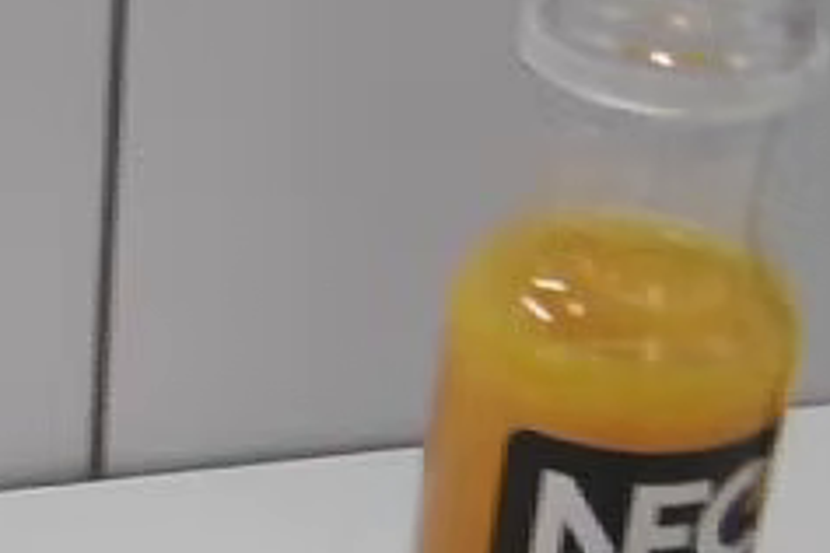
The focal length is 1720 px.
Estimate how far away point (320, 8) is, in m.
0.390
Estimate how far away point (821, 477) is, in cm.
44.7
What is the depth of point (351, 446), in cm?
44.7
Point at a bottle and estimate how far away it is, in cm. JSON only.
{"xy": [621, 327], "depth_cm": 23.9}
